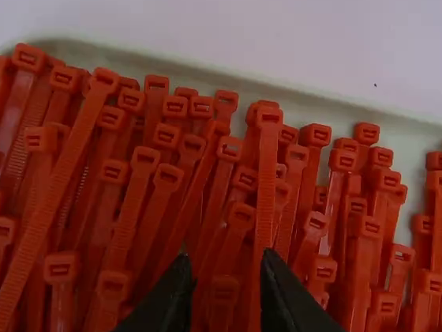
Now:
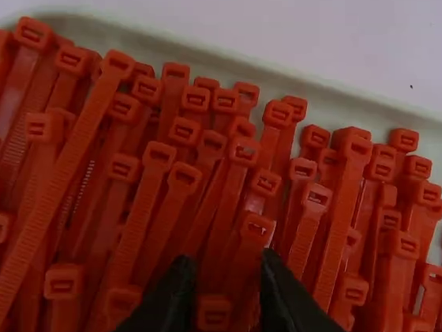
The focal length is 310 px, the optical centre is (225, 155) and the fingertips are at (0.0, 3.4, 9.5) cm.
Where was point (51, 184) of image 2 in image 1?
[50, 189]
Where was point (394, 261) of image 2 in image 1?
[360, 242]
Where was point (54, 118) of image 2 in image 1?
[48, 131]
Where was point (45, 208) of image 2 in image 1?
[45, 211]
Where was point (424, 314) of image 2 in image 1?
[392, 288]
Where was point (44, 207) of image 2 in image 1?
[45, 211]
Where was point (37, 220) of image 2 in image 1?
[39, 222]
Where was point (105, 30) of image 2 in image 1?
[93, 50]
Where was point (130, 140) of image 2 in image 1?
[119, 146]
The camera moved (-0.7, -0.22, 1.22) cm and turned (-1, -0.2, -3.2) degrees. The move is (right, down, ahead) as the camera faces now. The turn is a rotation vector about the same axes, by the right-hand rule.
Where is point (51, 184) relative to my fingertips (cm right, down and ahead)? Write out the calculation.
Same point in image 1: (50, 189)
Lens distortion: small
Corrected for the turn = (50, 189) rotated by (1, 0.2, 3.2) degrees = (50, 174)
Parallax in y = 174 - 184 = -10 px
Pixels from centre = 174 - 155 = 19 px
Depth = (focal length × move down - pixels from centre × move ahead) / parallax = (310 × (-0.22) - 19 × 1.22) / (-10) = (-68.2 - 23.18) / (-10) = -91.38 / (-10) = 9.1 cm
Right of the camera = (x - centre x) × depth / focal length = (51 - 225) × 9.1 / 310 = -5.1 cm
Down from the camera = (y - centre y) × depth / focal length = (184 - 155) × 9.1 / 310 = 0.9 cm
From the fingertips = (right, down, depth) - fingertips = (-5.1, 0.9, 9.1) - (0.0, 3.4, 9.5) = (-5.1, -2.5, -0.4) cm
Is that point where the fingertips would close? no
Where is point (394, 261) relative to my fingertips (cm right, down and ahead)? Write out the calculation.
Same point in image 1: (360, 242)
Lens distortion: small
Corrected for the turn = (360, 242) rotated by (1, 0.2, 3.2) degrees = (356, 244)
Parallax in x = 356 - 394 = -38 px
Pixels from centre = 356 - 225 = 131 px
Depth = (focal length × move right - pixels from centre × move ahead) / parallax = (310 × (-0.7) - 131 × 1.22) / (-38) = (-217 - 159.82) / (-38) = -376.82 / (-38) = 9.9 cm
Right of the camera = (x - centre x) × depth / focal length = (394 - 225) × 9.9 / 310 = 5.4 cm
Down from the camera = (y - centre y) × depth / focal length = (261 - 155) × 9.9 / 310 = 3.4 cm
From the fingertips = (right, down, depth) - fingertips = (5.4, 3.4, 9.9) - (0.0, 3.4, 9.5) = (5.4, 0.0, 0.4) cm
Is that point where the fingertips would close? no
